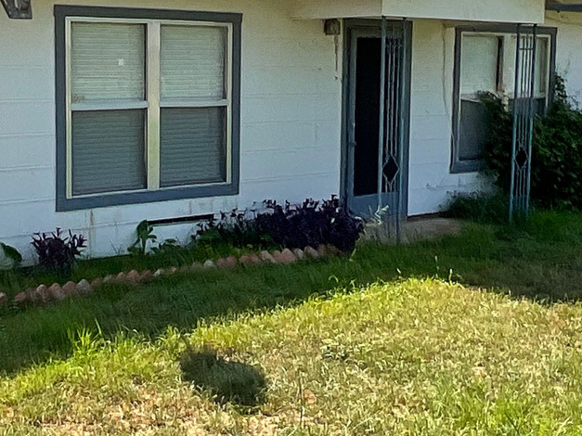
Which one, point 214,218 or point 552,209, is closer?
point 214,218

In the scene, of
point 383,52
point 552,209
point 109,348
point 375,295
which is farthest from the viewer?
point 552,209

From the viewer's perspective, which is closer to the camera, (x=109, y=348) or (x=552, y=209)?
(x=109, y=348)

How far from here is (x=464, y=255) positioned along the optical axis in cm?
772

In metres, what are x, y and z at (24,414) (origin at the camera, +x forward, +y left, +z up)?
(4.32, 1.21, -0.89)

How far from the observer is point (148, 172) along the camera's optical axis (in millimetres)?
7275

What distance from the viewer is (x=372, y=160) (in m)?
9.14

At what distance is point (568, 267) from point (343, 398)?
342 centimetres

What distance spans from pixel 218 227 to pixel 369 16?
209cm

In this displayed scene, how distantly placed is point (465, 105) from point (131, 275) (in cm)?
454

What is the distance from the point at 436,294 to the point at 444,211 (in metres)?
3.14

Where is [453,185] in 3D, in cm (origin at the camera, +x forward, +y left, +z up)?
(962, -163, 33)

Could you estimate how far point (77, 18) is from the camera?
6649 mm

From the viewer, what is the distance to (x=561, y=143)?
32.7 feet

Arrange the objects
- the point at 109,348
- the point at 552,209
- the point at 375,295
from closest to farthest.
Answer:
the point at 109,348, the point at 375,295, the point at 552,209

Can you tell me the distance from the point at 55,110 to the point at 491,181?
4.99 m

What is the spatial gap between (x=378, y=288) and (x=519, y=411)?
2.31m

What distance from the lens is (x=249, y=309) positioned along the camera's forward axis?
604cm

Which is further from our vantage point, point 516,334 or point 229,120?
point 229,120

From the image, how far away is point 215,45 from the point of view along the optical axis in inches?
297

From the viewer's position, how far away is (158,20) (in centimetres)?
707

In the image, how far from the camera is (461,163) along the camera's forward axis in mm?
9698

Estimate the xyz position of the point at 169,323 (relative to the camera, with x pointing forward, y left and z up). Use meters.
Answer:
(5.65, 0.72, -0.62)
